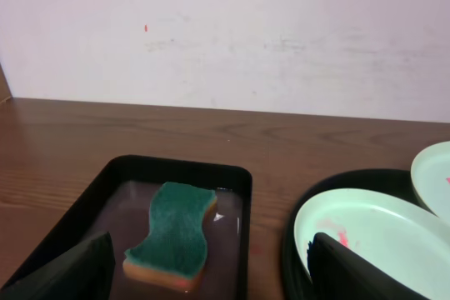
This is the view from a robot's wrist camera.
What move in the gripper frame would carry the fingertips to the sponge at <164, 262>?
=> Move the gripper 4.2 cm to the left, 12.5 cm down and 10.3 cm forward.
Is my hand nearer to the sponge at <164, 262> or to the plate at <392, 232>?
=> It would be the sponge.
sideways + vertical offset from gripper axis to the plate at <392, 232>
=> The in-plane displacement from the gripper axis to the plate at <392, 232> amounts to 20.5 cm to the right and 14.6 cm down.
